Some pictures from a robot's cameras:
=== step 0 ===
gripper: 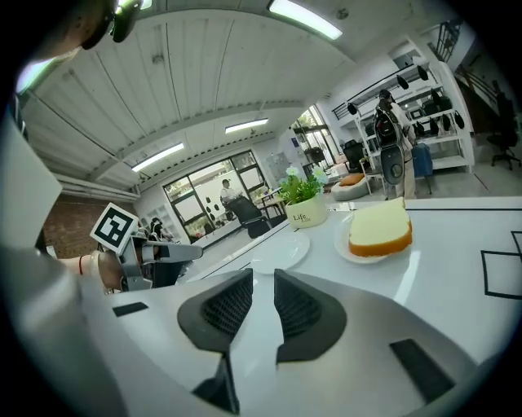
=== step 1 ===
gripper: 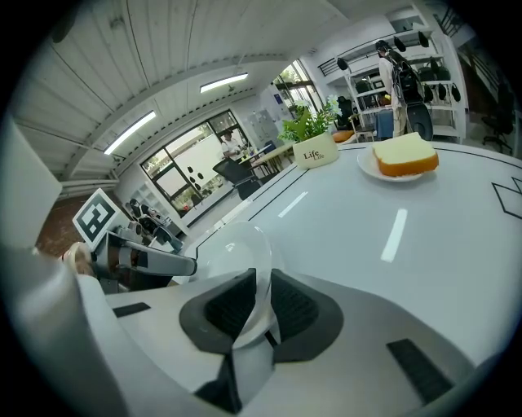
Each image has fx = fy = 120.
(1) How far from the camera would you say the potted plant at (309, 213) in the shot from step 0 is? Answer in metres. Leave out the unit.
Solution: 0.33
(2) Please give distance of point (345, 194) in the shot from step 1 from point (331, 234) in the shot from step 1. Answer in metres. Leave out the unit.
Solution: 0.08
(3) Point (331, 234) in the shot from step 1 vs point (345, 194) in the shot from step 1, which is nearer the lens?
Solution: point (331, 234) in the shot from step 1
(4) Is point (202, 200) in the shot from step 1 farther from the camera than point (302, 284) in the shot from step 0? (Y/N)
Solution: Y.
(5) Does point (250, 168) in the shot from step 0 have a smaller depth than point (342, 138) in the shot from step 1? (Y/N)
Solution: N.
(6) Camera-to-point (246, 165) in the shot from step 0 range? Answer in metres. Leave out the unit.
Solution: 4.51
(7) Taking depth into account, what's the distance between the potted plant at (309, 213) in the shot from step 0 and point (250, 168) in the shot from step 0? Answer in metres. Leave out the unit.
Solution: 4.57
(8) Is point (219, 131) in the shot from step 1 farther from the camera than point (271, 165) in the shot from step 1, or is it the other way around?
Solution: point (219, 131) in the shot from step 1
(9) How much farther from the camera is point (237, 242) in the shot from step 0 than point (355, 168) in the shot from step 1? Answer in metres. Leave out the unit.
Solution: 3.35
